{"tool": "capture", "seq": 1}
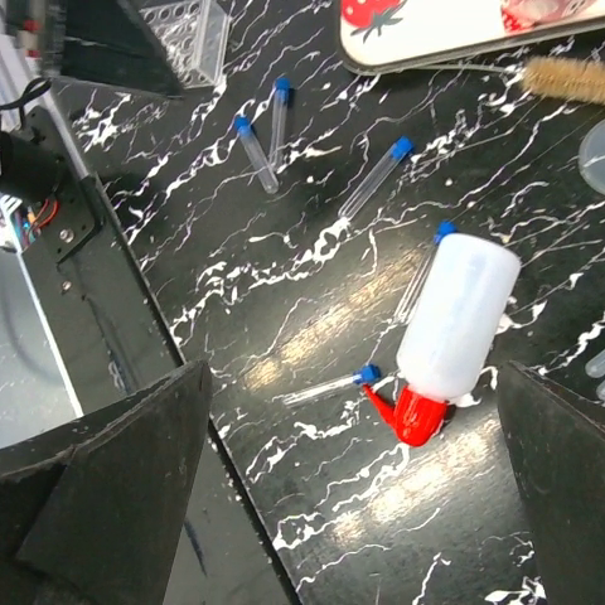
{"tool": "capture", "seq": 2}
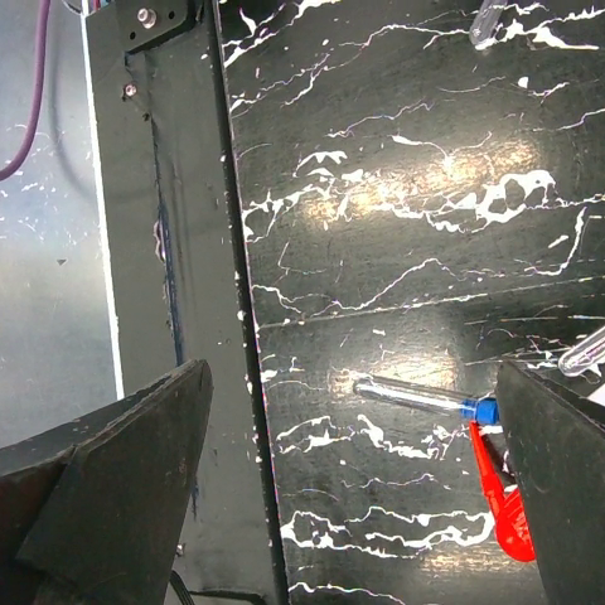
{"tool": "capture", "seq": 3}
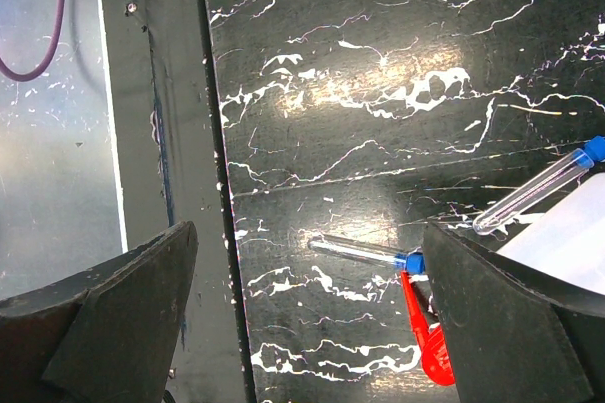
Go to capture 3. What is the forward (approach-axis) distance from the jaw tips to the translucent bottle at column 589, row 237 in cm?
1.9 cm.
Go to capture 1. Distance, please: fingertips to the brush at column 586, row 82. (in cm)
32.0 cm, roughly.
